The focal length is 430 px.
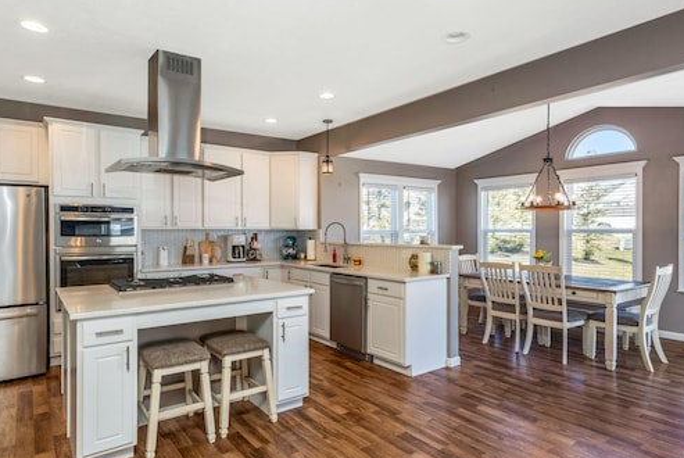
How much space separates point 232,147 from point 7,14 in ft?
9.74

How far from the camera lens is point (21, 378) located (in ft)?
12.0

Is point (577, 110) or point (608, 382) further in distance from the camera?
point (577, 110)

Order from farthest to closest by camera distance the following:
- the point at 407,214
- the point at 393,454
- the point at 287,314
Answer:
the point at 407,214, the point at 287,314, the point at 393,454

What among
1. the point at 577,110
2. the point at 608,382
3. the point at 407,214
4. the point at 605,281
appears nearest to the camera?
the point at 608,382

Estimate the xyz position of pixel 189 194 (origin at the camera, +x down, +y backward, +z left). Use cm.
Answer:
(-40, -502, 180)

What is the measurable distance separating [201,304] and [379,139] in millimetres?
2954

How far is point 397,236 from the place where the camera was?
723 cm

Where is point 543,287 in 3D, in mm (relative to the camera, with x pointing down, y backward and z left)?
(614, -4547, -2075)

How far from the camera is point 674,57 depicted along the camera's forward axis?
2606 millimetres

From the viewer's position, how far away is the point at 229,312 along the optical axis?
2786 mm

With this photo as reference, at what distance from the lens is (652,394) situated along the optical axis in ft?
11.5

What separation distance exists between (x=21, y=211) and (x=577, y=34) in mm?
4516

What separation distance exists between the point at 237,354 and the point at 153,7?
2.14m

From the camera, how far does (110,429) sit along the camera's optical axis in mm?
2327

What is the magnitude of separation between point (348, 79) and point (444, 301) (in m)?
2.22

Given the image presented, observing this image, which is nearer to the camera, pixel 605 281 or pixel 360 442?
pixel 360 442

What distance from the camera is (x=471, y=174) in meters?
7.80

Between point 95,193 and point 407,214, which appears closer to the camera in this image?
point 95,193

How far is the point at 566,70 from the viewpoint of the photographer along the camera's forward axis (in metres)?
3.12

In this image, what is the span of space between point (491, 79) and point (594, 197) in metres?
3.44

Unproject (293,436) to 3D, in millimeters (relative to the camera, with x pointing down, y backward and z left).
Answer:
(1327, -2721, 313)

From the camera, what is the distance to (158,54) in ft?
9.93
